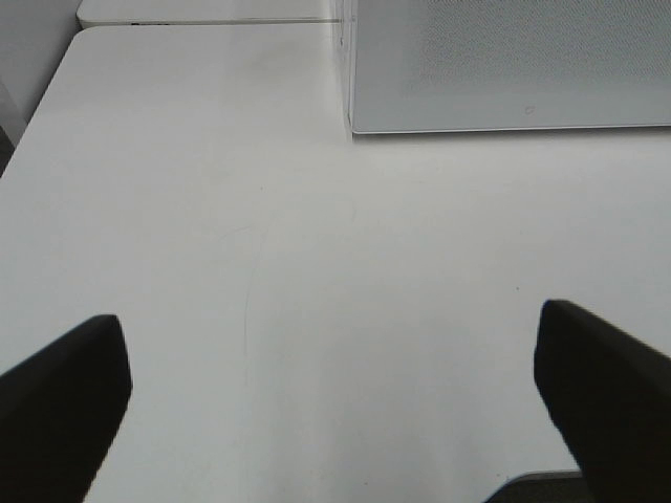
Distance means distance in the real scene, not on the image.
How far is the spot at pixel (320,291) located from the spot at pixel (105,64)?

About 43.0 cm

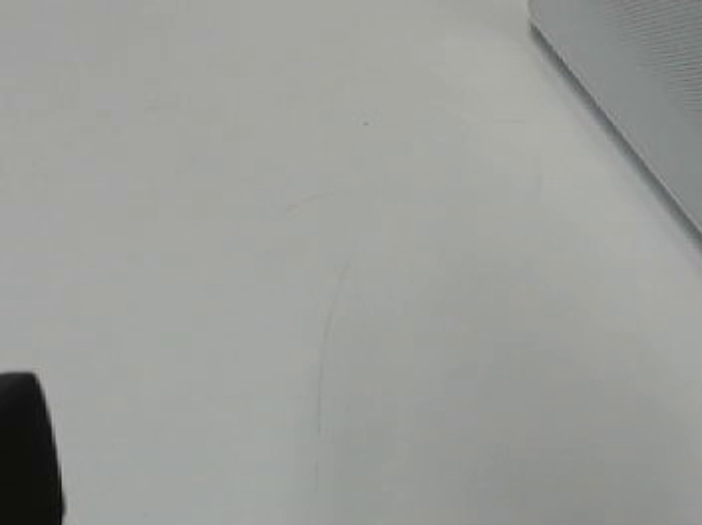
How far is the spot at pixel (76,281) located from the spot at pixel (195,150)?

About 9.0 cm

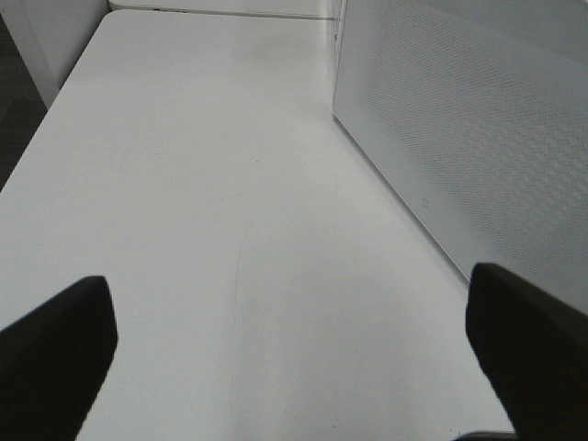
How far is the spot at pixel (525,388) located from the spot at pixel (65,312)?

About 9.9 cm

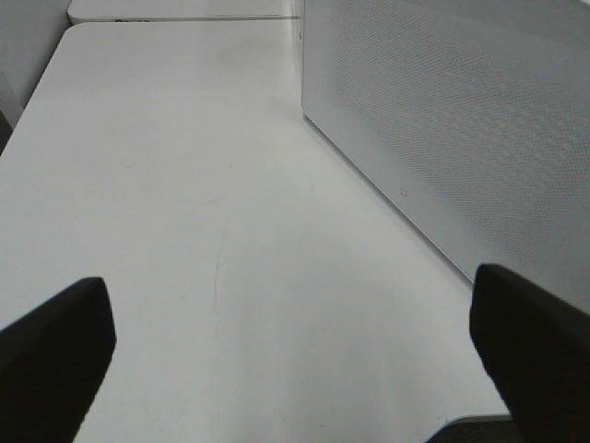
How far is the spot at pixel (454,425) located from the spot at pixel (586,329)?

About 29.1 cm

